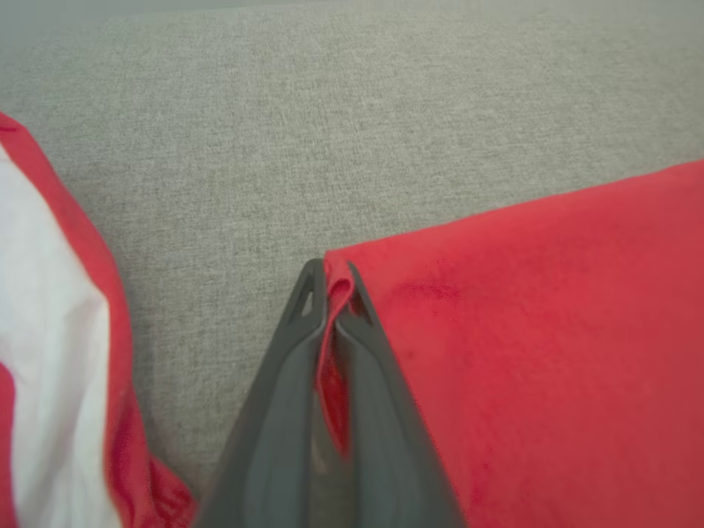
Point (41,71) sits 17.1 cm from the camera.
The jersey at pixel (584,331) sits 12.0 cm from the camera.
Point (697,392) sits 11.2 cm from the camera.
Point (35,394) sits 7.7 cm from the camera.
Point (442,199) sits 14.2 cm from the camera.
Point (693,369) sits 11.6 cm from the camera.
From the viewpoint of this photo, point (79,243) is 9.2 cm away.
